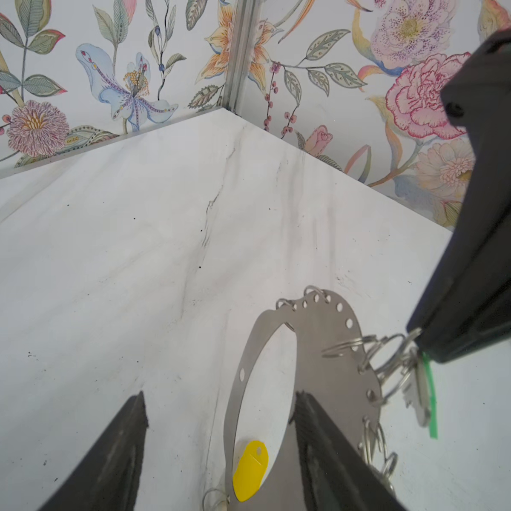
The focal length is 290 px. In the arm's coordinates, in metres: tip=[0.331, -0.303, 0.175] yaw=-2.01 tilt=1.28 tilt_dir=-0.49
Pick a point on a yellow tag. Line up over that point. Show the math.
Yellow tag: pixel (251, 469)
Spot straight below the gripper: (181, 498)
Offset right in the image ≈ 0.051 m
Offset up in the image ≈ 0.016 m
Image right, in the arm's axes = (cos(yaw), sin(yaw)) = (cos(-2.01), sin(-2.01)) = (-0.425, -0.905)
Image up, in the arm's axes = (-sin(yaw), cos(yaw)) = (0.905, -0.425)
Move = offset right × image right + offset up × image up = 0.051 × (-0.425, -0.905) + 0.016 × (0.905, -0.425) = (-0.007, -0.053) m
New position = tip + move = (0.331, -0.303) + (-0.007, -0.053) = (0.324, -0.356) m
Distance to move = √((-0.007)² + (-0.053)²) = 0.053 m
Lined up to begin with (within 0.02 m)? 0.053 ≥ 0.02, so no
